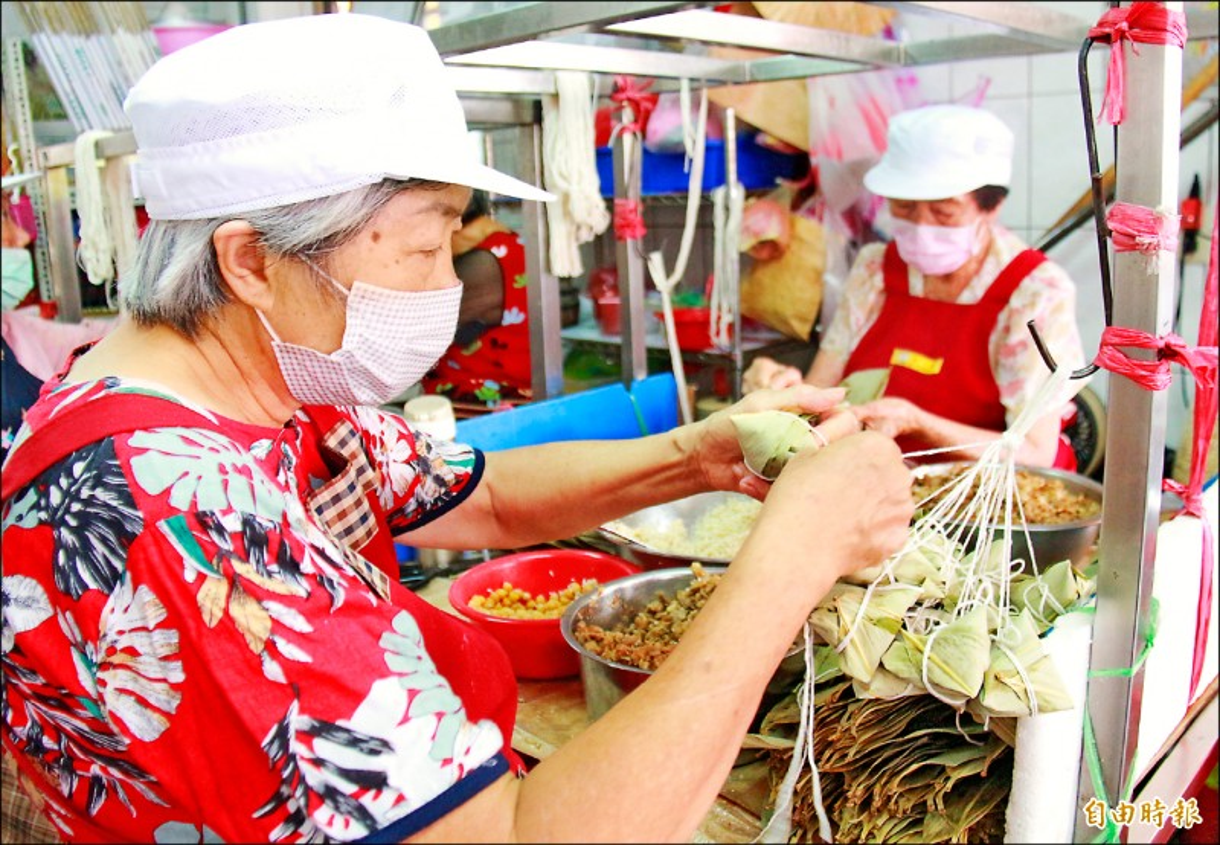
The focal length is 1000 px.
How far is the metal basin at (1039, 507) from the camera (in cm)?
202.3
